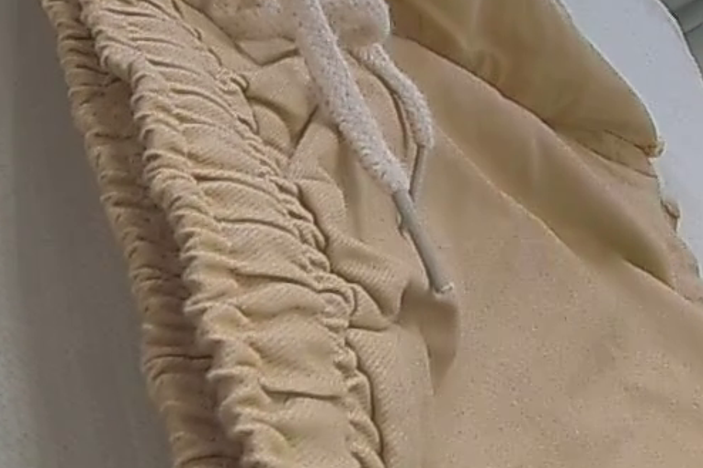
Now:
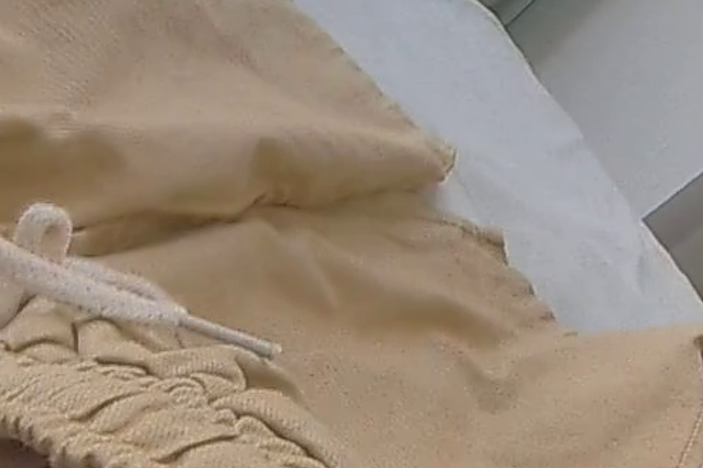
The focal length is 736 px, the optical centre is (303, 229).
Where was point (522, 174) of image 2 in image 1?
[698, 187]
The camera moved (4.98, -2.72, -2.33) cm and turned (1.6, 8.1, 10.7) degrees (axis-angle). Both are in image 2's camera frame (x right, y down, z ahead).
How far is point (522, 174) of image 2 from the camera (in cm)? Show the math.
In image 1: (698, 187)
Lens distortion: too large to triangulate
Depth: about 73.4 cm
